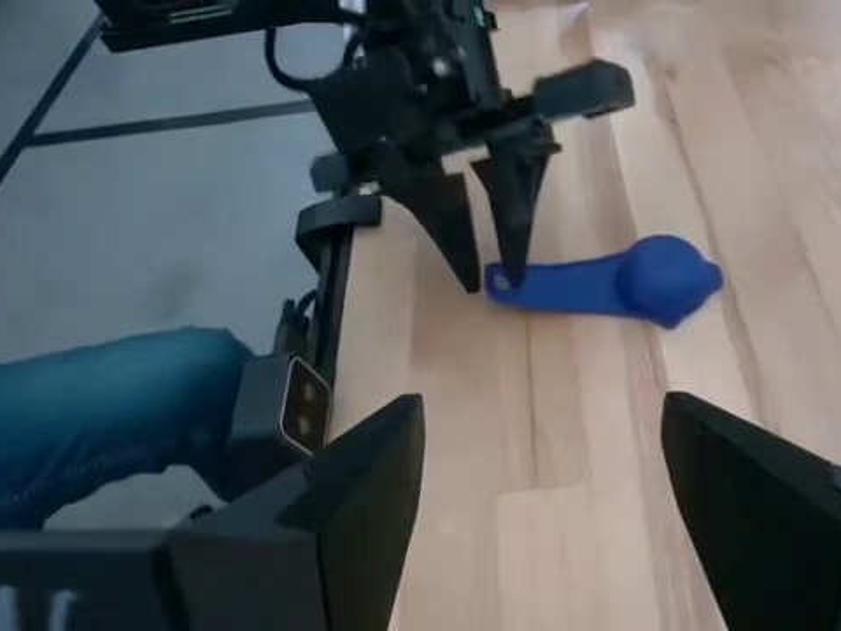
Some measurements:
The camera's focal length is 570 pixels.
Measure the sideways offset of the blue cup at <614, 283> from the jaws. Measure in millimeters.
=> right: 62
